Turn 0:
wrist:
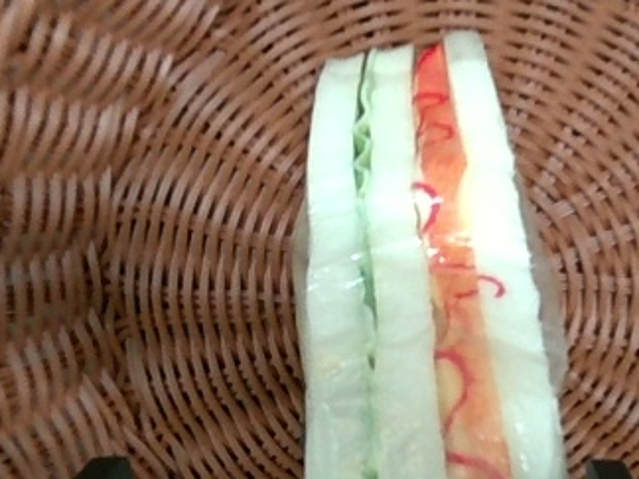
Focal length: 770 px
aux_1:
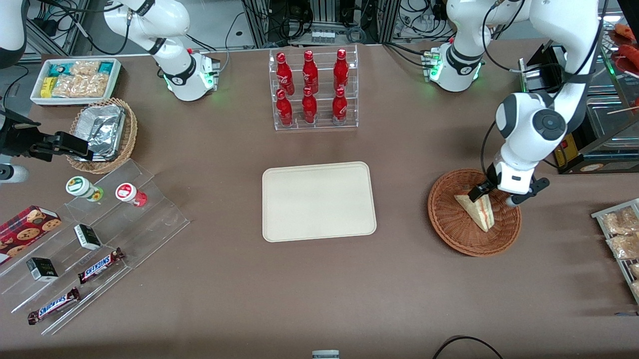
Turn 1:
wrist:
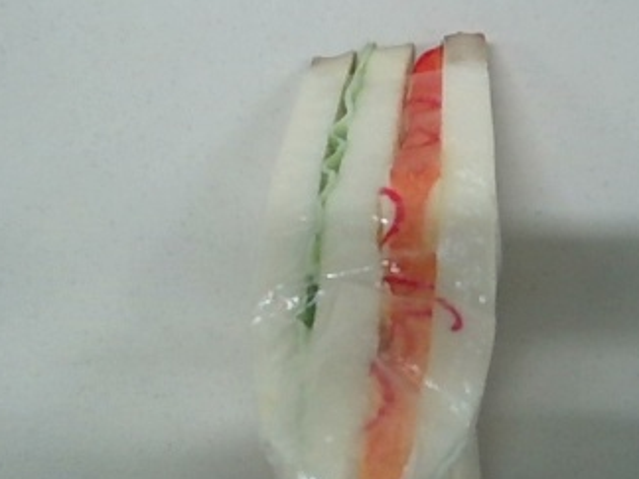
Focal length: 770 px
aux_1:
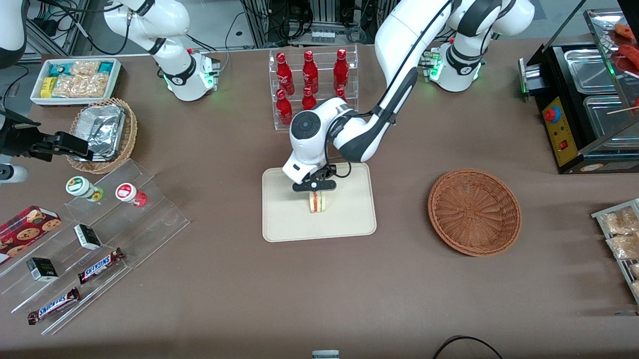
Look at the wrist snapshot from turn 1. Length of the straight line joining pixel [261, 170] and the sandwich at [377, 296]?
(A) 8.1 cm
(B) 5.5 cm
A
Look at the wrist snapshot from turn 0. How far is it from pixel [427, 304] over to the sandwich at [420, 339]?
0.8 cm
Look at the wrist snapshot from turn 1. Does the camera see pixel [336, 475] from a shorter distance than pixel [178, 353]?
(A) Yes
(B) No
A
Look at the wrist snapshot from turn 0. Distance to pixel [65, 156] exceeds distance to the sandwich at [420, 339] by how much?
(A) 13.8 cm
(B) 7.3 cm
B
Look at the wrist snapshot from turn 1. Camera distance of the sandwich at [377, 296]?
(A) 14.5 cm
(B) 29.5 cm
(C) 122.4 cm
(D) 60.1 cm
A
